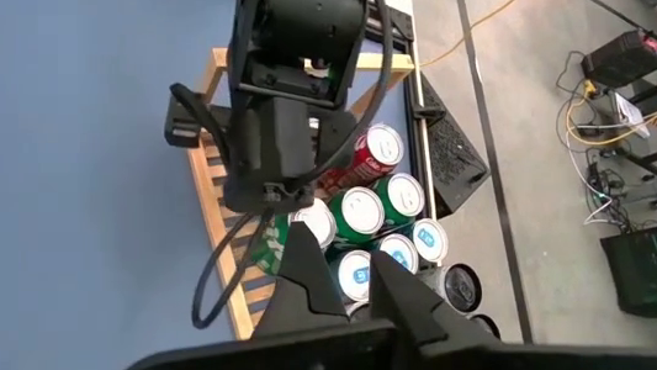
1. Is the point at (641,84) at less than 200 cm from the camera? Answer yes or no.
No.
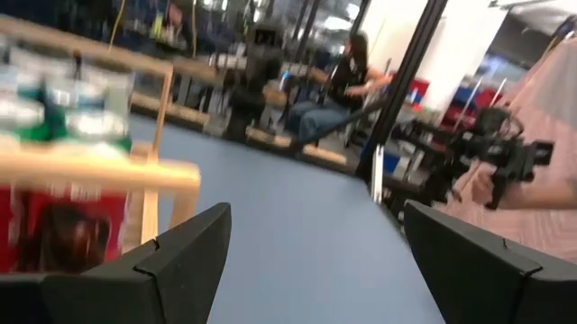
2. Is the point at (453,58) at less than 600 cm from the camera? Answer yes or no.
Yes.
